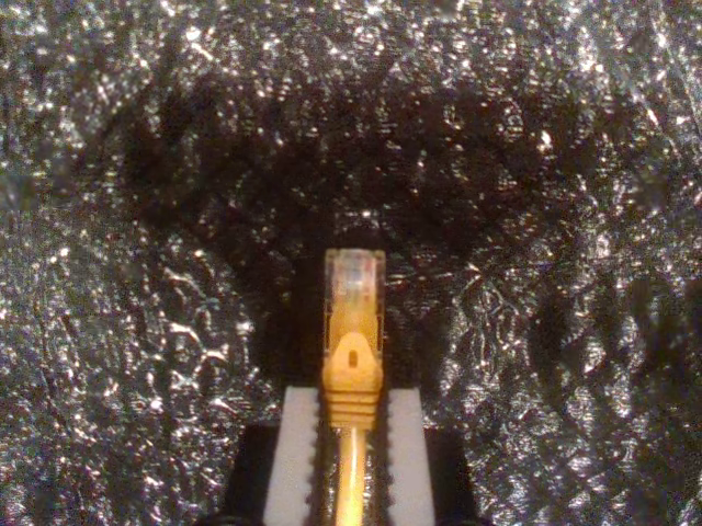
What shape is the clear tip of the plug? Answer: Rectangular, like a small box.
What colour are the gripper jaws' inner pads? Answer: The pads are a whitish grey.
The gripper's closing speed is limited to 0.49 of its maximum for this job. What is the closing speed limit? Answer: The closing speed is limited to 0.49 of its maximum.
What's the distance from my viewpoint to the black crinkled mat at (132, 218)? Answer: Close to 131 millimetres.
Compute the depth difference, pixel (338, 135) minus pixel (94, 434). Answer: Estimated -20 millimetres.
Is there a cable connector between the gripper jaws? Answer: Yes, there is.
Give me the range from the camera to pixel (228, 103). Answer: Roughly 124 millimetres from the viewpoint.
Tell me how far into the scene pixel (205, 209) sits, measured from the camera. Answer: Roughly 132 millimetres from the viewpoint.
